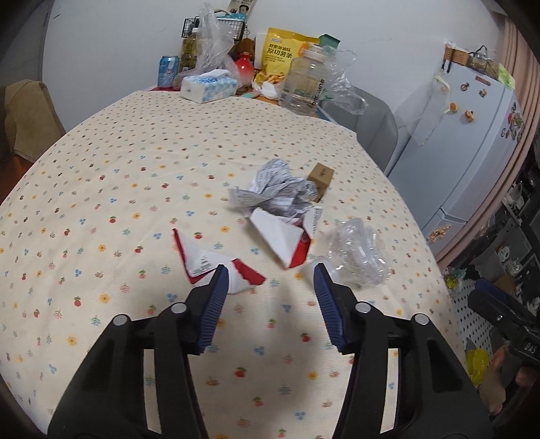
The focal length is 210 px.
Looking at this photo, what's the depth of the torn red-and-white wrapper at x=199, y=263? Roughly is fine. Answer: 0.16 m
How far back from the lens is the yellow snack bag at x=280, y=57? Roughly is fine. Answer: 0.62 m
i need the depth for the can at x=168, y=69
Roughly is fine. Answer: 0.47 m
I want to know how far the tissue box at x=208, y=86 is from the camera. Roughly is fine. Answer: 0.41 m
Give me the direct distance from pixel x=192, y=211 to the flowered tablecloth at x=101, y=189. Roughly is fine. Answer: 0.12 m
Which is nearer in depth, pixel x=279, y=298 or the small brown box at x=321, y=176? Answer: pixel x=279, y=298
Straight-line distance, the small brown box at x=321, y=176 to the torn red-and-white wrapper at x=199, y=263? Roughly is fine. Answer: 0.17 m
